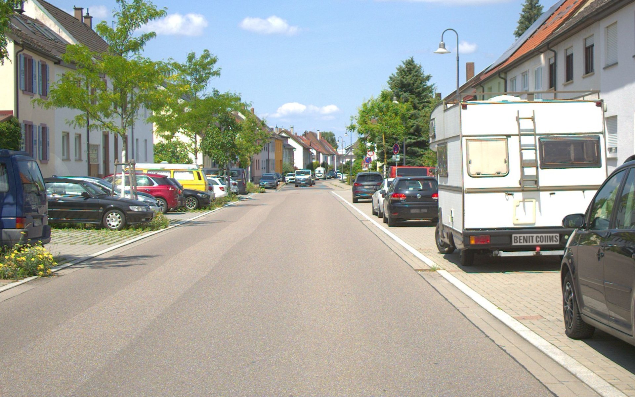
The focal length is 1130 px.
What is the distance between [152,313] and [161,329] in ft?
4.08

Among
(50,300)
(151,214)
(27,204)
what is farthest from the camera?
(151,214)

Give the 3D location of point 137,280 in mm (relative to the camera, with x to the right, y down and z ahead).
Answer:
(-2622, 1254, 16716)

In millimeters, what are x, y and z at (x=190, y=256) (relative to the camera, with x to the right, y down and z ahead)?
(-2319, 1153, 21072)

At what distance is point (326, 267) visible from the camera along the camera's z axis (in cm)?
1855

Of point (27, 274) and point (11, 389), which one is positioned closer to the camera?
point (11, 389)

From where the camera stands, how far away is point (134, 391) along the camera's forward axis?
805 cm

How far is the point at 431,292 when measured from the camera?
14.9 meters

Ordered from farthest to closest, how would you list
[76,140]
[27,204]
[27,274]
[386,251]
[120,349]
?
[76,140] > [386,251] > [27,204] > [27,274] > [120,349]

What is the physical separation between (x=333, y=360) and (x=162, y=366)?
141 cm

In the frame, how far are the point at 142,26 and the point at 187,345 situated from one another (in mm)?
24707

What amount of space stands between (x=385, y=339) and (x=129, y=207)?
22.0m

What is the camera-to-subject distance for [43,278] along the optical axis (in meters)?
17.2

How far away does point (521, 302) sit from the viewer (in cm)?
1342

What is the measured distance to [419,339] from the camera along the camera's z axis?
10.6m

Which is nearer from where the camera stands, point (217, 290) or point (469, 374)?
point (469, 374)

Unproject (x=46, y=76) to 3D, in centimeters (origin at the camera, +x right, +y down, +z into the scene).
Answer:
(-1199, -521, 5043)

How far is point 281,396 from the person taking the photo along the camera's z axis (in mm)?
7896

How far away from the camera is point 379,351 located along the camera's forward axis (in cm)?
990

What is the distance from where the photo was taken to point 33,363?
369 inches

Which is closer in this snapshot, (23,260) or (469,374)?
(469,374)

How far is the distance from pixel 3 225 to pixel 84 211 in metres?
12.6

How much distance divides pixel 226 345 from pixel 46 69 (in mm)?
42325
